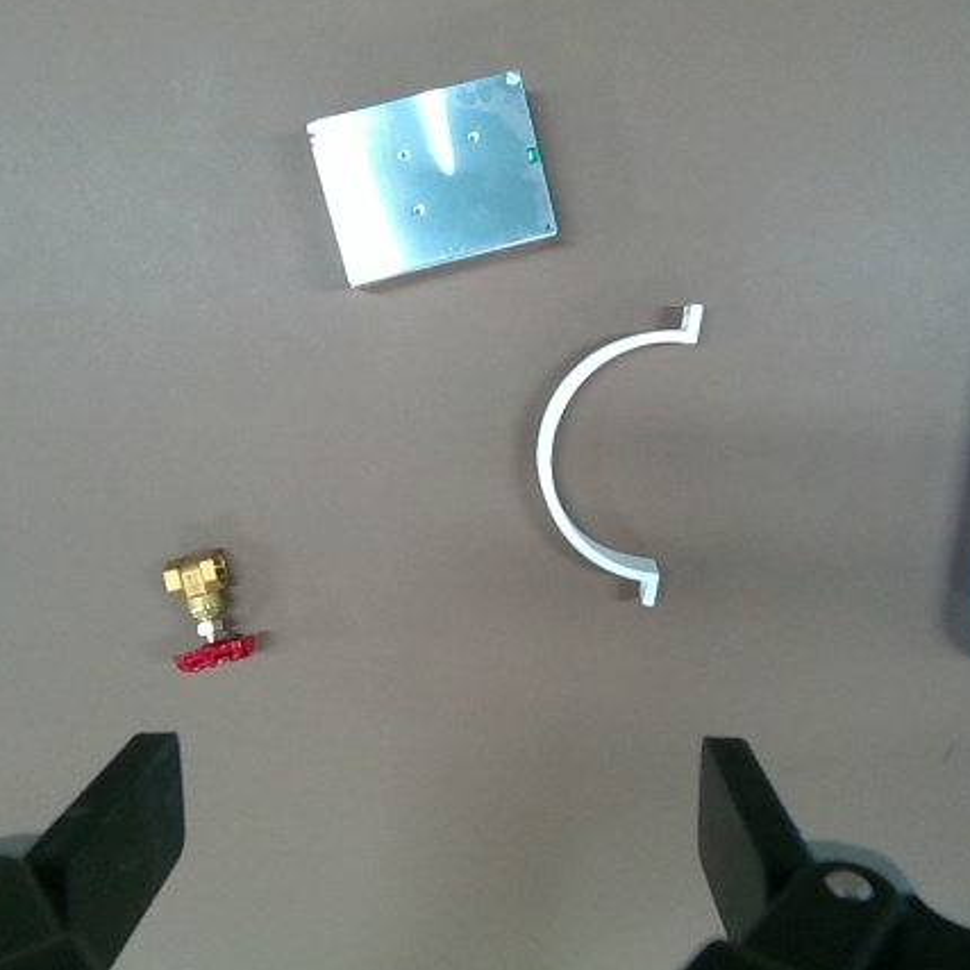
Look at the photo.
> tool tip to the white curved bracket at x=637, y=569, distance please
432 mm from the fingertips.
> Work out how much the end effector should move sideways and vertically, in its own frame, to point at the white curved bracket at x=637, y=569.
Go 103 mm right and 51 mm down.
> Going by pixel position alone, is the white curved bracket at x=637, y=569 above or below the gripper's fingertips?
In the photo, the white curved bracket at x=637, y=569 is above the gripper's fingertips.
